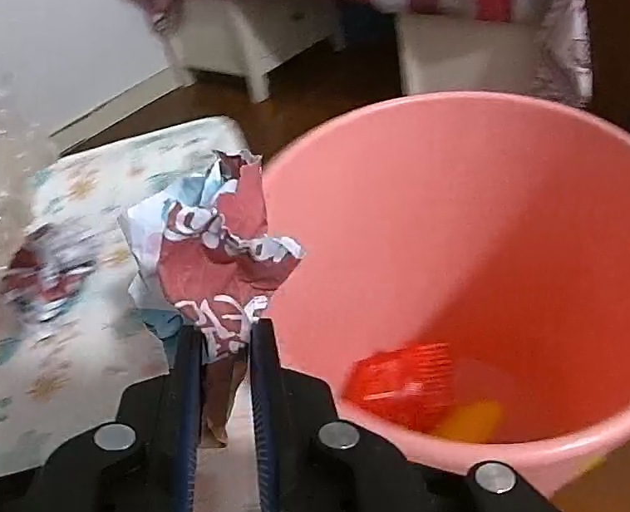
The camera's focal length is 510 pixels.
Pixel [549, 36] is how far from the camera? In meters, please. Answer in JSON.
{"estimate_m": 0.769}
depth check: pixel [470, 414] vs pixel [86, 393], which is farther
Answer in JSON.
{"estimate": "pixel [470, 414]"}
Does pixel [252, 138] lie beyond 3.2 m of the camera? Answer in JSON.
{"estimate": false}
